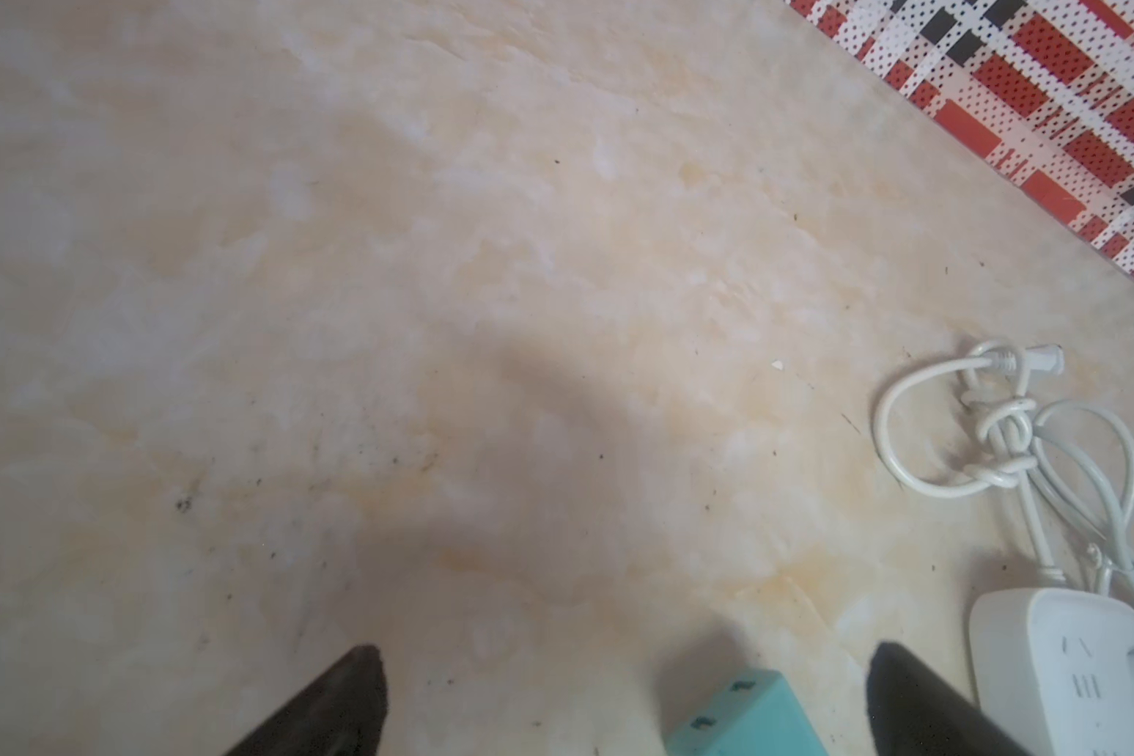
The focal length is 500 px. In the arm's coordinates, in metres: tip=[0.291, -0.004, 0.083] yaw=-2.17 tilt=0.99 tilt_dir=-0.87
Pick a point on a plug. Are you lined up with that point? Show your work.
Plug: pixel (757, 751)
Spot straight below the gripper: (531, 674)
Offset right in the image ≈ 0.064 m
Offset up in the image ≈ -0.019 m
Image right, in the arm's axes = (cos(yaw), sin(yaw)) = (cos(-2.17), sin(-2.17)) = (-0.564, -0.826)
Image up, in the arm's axes = (-sin(yaw), cos(yaw)) = (0.826, -0.564)
Move = offset right × image right + offset up × image up = 0.064 × (-0.564, -0.826) + (-0.019) × (0.826, -0.564) = (-0.052, -0.042) m
Goal = tip + move = (0.291, -0.004) + (-0.052, -0.042) = (0.239, -0.046) m
Distance to move = √((-0.052)² + (-0.042)²) = 0.067 m
Lined up (within 0.02 m)? 0.067 ≥ 0.02, so no
